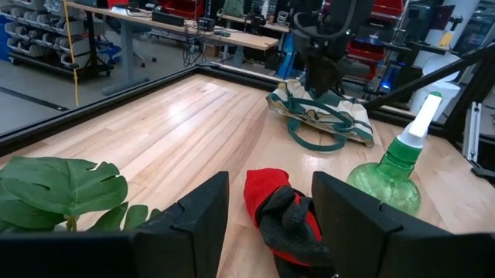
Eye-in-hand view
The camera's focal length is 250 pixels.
**Tell me whether the green handle strap at (295,123) is left or right of the end effector.**
right

**What's the left-right separation from the fingertips to the green spray bottle, in centimetres?**
14.3 centimeters right

**How far should the end effector advance along its axis to be level with the green spray bottle, in centimetres?**
roughly 16.3 centimeters

